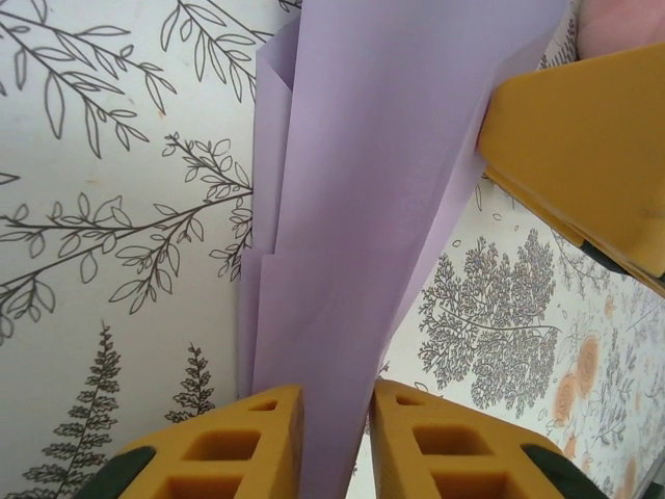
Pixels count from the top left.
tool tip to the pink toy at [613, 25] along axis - 16.2 cm
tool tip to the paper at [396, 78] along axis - 2.8 cm
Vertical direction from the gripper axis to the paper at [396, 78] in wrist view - Up
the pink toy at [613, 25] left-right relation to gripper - Right
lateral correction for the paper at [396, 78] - Right
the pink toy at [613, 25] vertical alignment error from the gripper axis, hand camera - Up: 8.6 cm
